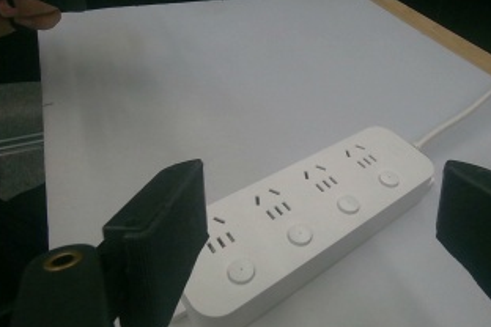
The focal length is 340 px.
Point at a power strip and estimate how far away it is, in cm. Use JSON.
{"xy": [293, 222], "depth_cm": 21.6}
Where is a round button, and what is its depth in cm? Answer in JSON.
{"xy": [241, 268], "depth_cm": 18.9}
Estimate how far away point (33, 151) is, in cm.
122.6
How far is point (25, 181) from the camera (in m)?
1.127
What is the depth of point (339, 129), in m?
0.337
